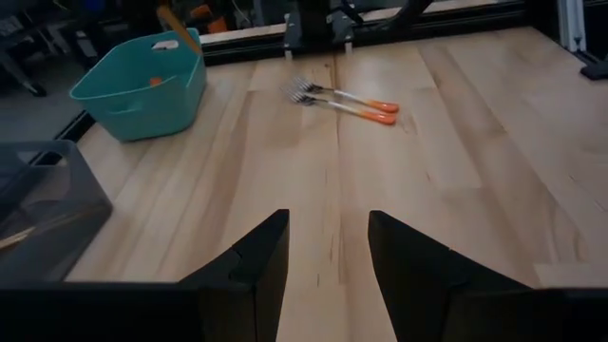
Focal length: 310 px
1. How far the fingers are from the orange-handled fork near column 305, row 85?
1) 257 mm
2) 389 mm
2) 389 mm
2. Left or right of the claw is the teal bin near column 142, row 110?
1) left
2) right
1) left
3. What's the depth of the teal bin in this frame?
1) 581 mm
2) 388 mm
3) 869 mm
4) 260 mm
2) 388 mm
